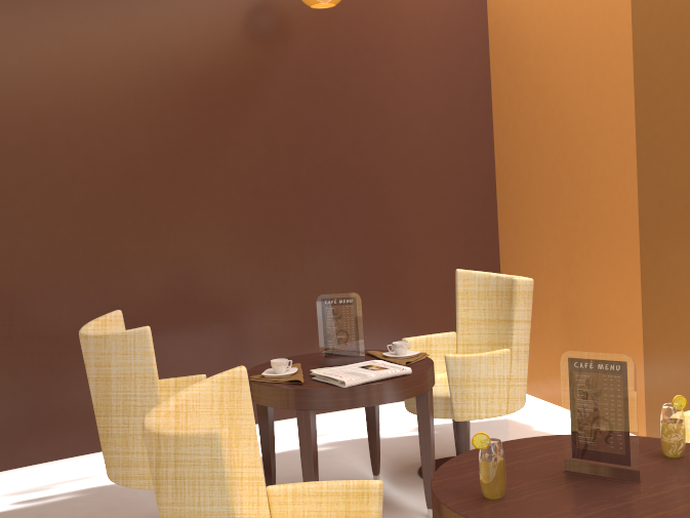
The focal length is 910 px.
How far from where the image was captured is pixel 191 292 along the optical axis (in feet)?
17.6

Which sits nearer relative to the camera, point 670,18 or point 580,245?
point 670,18

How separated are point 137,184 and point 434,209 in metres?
1.91

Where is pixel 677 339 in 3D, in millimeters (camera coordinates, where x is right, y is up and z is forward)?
(1609, -388, 4411)

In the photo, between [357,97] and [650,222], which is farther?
[357,97]

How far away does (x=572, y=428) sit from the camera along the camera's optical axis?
2.45 m

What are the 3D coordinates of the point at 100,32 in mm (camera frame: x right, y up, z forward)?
(-1359, 1260, 5083)

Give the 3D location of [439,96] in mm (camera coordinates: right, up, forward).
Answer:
(607, 1042, 5890)

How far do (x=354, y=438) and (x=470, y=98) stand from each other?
2310mm

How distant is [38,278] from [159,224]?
2.44 feet

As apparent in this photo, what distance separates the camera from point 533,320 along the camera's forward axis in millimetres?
5721

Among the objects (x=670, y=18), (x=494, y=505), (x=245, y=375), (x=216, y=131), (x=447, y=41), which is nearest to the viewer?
(x=494, y=505)

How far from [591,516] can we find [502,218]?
13.1 ft

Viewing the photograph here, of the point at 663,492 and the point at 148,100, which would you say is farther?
the point at 148,100

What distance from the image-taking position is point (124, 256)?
518cm

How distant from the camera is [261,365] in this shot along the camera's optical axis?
4347mm

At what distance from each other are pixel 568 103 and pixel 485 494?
3344 millimetres

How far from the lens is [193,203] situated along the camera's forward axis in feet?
17.5

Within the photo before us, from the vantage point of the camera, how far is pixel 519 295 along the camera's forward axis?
4344 mm

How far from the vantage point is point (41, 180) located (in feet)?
16.3

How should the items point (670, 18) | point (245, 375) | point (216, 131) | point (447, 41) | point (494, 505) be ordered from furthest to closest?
point (447, 41) → point (216, 131) → point (670, 18) → point (245, 375) → point (494, 505)

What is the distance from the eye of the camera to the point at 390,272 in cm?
584

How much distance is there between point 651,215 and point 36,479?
3.59m
